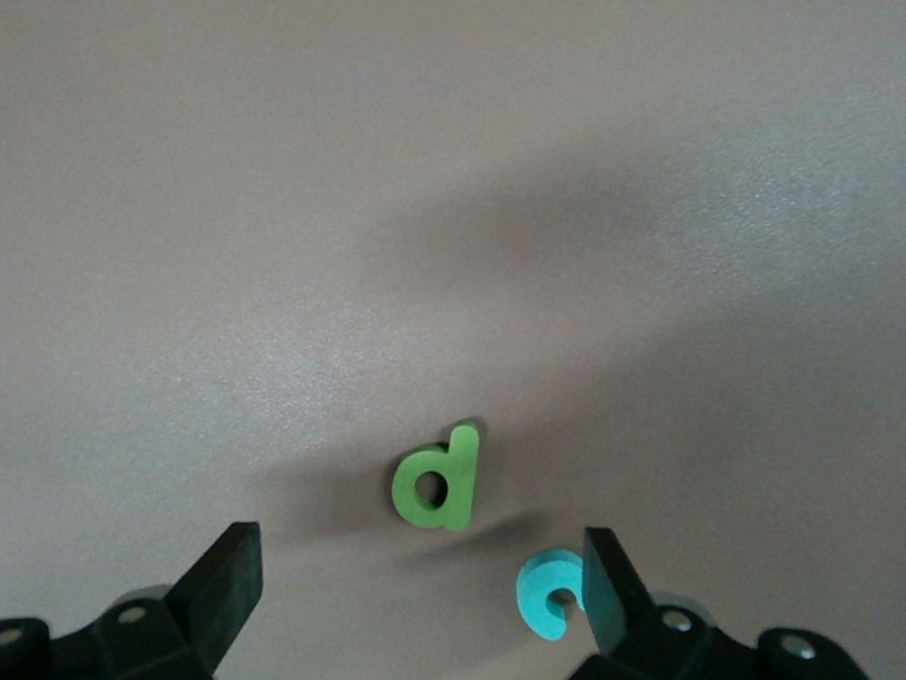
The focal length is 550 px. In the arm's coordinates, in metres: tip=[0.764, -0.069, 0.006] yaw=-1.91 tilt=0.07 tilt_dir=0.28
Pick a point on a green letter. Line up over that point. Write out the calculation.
Green letter: pixel (438, 479)
Spot straight below the gripper: (425, 543)
Offset right in the picture: about 0.004 m
Offset up in the picture: about 0.021 m
Picture right, in the arm's axes = (cos(yaw), sin(yaw)) = (cos(-1.91), sin(-1.91)) = (-0.333, -0.943)
Picture up, in the arm's axes = (-sin(yaw), cos(yaw)) = (0.943, -0.333)
Move = offset right * picture right + offset up * picture up = 0.004 * (-0.333, -0.943) + 0.021 * (0.943, -0.333) = (0.018, -0.011) m
Target = tip + move = (0.764, -0.069) + (0.018, -0.011) = (0.782, -0.080) m
Distance to move = sqrt(0.018^2 + (-0.011)^2) = 0.021 m
Lined up before the move (within 0.02 m)? 0.021 >= 0.02, so no
